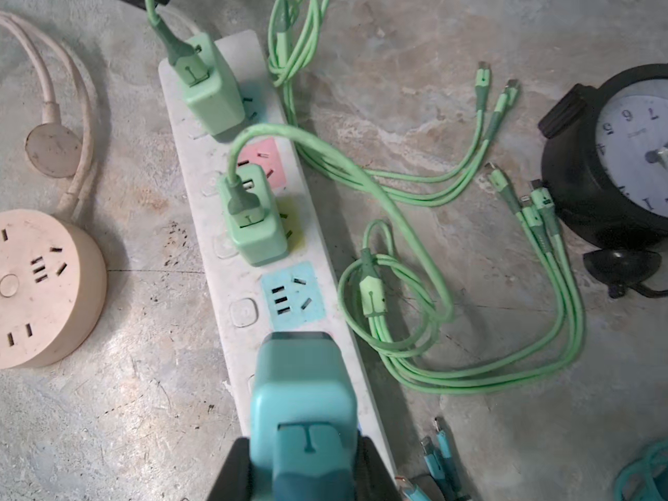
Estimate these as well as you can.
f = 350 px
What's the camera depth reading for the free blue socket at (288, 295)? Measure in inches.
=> 8.4 in
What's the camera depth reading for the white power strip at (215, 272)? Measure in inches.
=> 8.5 in
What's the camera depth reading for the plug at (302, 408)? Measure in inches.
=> 3.2 in
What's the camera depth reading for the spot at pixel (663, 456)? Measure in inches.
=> 8.9 in
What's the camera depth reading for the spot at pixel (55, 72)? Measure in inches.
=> 11.1 in
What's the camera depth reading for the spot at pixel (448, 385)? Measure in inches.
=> 8.9 in
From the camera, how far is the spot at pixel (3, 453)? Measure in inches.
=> 8.5 in
